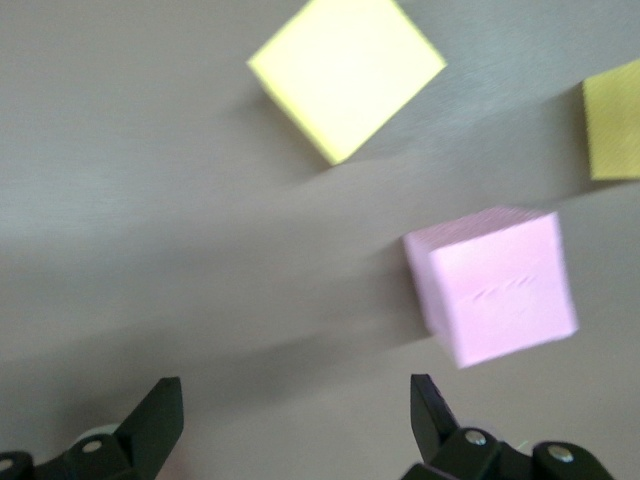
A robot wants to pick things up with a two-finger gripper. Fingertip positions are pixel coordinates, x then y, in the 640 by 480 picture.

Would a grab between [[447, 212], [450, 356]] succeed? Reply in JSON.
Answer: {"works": true}

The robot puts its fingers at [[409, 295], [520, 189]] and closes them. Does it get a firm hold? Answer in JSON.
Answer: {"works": true}

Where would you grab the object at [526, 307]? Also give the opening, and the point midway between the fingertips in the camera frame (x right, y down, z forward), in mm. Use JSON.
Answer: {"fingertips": [[438, 351], [486, 200]], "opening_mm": 90, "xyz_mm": [79, 21, 217]}

